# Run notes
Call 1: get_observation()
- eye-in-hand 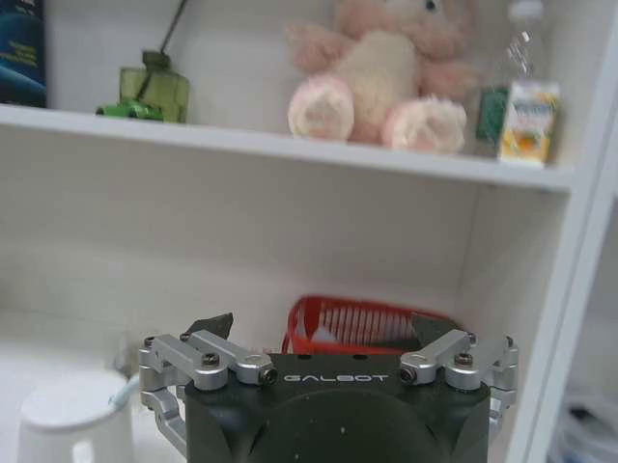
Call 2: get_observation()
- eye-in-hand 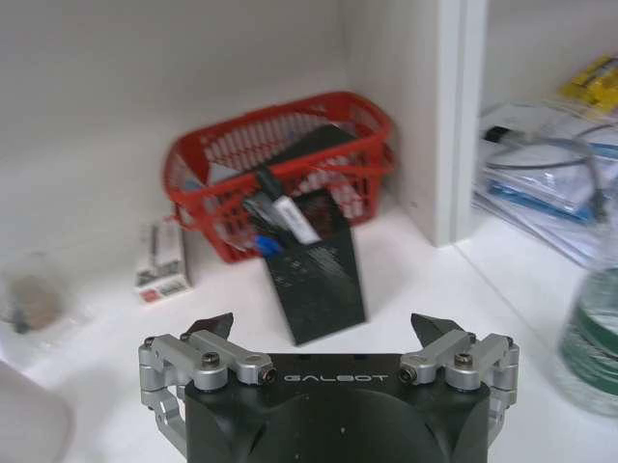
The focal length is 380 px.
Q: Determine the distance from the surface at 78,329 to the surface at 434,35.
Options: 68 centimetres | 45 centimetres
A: 45 centimetres
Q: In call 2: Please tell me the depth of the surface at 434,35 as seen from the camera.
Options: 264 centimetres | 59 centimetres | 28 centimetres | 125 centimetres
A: 28 centimetres
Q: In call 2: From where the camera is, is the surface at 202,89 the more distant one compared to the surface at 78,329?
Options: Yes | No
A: Yes
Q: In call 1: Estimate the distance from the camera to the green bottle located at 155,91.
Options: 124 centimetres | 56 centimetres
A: 56 centimetres
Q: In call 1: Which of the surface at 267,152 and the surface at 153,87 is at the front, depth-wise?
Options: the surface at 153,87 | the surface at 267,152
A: the surface at 267,152
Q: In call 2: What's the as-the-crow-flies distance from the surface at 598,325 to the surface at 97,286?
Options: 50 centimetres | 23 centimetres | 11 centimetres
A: 50 centimetres
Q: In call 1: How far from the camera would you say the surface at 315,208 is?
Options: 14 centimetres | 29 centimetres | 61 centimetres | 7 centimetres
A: 61 centimetres
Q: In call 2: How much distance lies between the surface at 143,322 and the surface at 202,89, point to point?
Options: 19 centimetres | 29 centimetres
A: 29 centimetres
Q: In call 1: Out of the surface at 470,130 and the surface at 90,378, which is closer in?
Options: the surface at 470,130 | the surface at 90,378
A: the surface at 90,378
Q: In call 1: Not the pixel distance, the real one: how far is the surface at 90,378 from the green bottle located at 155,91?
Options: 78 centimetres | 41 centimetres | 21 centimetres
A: 41 centimetres
